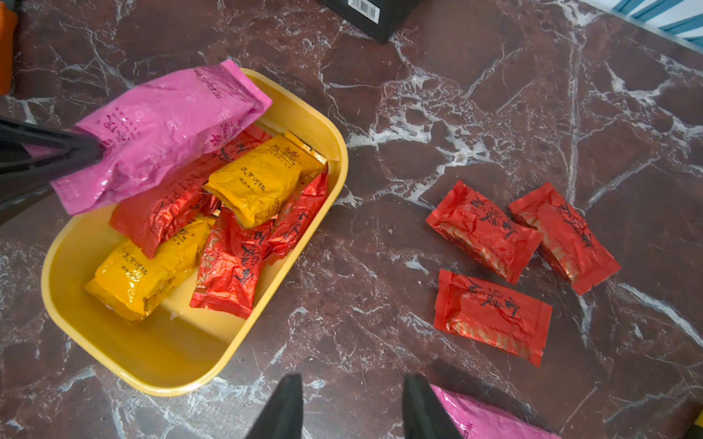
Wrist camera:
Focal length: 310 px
Query: Looking at this photo, what's the depth of point (290, 279)? I need it in centimeters.
Result: 31.0 centimetres
Query: Judging from the image, how far is point (367, 248) from point (290, 279)? I need it in centimeters.
Result: 8.2 centimetres
Query: How far does point (620, 290) lie from the point of view of this shot? I need it in centimeters.
Result: 32.7 centimetres
Query: Point (407, 401) is how far from the camera? I need it in centimeters.
Result: 9.3 centimetres
Query: Guess how far point (367, 248) is from the lens. I need it in centimeters.
Result: 32.1 centimetres
Query: 50 centimetres — is point (664, 354) closer than that to the camera? Answer yes or no.
Result: Yes
Query: Would you say point (591, 229) lies more than 79 centimetres from where the camera is? Answer yes or no.
Result: No
Query: Guess how far point (539, 410) is from the lens. I need it in centimeters.
Result: 29.8 centimetres
